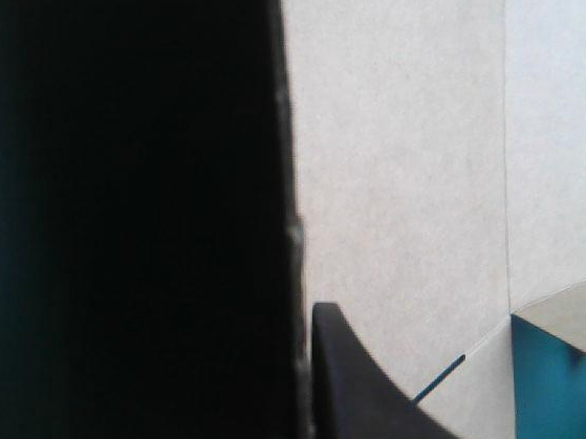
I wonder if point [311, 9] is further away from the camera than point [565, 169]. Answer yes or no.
No

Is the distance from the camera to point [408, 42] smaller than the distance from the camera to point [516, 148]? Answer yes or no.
Yes

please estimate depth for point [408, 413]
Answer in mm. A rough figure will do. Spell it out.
Seventy-four millimetres

